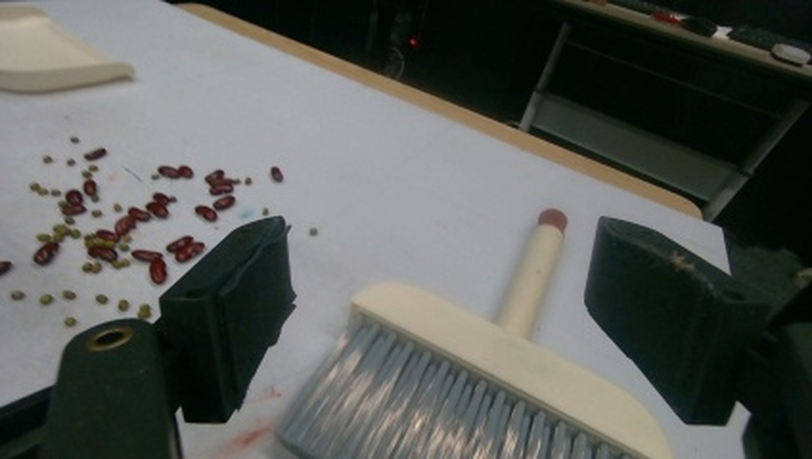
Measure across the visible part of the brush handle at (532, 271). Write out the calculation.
Real size ≈ 2.0 cm
Opposite edges: (519, 267), (548, 276)
Size in pixels = √((548 − 519)² + (276 − 267)²) = 30 px
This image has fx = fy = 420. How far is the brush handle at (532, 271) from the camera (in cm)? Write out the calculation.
Distance from the camera = focal length × real size ÷ size in pixels = 420 × 2.0 ÷ 30 = 28.0 cm
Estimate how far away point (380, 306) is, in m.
0.227
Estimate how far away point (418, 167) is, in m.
0.375
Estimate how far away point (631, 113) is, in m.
1.526
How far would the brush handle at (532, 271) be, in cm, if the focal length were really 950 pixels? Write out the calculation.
Distance from the camera = focal length × real size ÷ size in pixels = 950 × 2.0 ÷ 30 = 63.3 cm
